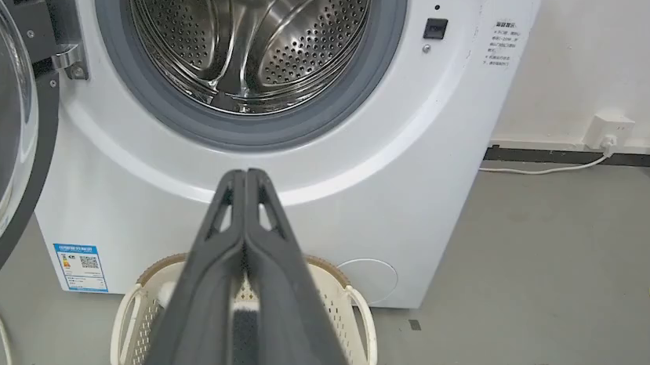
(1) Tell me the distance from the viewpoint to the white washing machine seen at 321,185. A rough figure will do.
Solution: Its depth is about 0.53 m.
